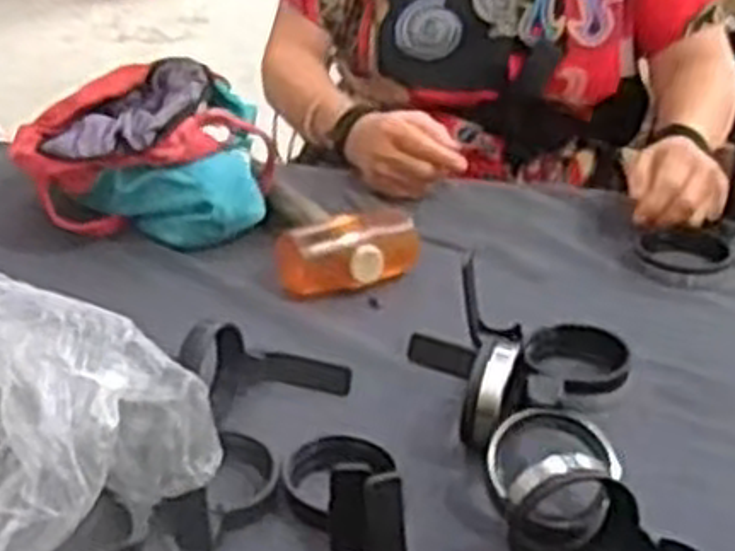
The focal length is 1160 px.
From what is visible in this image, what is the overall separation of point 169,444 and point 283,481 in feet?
0.376

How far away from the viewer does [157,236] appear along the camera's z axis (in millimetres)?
981

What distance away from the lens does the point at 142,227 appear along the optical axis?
990 millimetres

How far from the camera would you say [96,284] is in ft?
3.134

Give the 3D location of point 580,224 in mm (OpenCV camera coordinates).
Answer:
(176, -46, 1029)

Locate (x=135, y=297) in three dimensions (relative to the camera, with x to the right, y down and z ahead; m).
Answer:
(-0.189, 0.019, 0.934)

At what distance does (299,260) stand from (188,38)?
192.8 centimetres

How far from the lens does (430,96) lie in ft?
4.031

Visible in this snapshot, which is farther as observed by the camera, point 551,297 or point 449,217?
point 449,217

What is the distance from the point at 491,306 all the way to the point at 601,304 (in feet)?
0.256

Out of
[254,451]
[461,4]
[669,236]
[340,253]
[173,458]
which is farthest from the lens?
[461,4]

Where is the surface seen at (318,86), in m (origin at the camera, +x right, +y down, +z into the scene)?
(-0.054, -0.208, 1.268)

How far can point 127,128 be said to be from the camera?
3.026 feet

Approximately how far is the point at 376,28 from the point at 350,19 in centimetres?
3.4

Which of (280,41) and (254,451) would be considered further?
(280,41)

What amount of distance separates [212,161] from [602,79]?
46.4 cm

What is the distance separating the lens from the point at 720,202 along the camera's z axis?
99.6 centimetres

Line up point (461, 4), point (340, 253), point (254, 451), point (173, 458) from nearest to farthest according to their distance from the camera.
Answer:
1. point (173, 458)
2. point (254, 451)
3. point (340, 253)
4. point (461, 4)

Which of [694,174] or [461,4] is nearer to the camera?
[694,174]

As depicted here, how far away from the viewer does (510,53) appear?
1209mm

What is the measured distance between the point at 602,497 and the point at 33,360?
12.86 inches

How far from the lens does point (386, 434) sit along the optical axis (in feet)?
2.590

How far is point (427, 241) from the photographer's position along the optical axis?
38.37 inches
